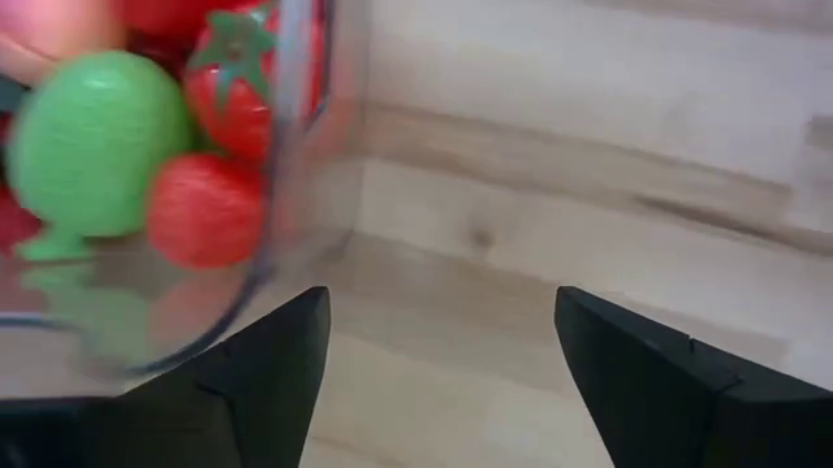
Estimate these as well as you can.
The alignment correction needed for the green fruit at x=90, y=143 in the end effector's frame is 4.8 in to the left and 1.3 in up.
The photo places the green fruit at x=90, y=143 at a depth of 5.7 in.
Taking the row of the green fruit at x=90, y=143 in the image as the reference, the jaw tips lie below it.
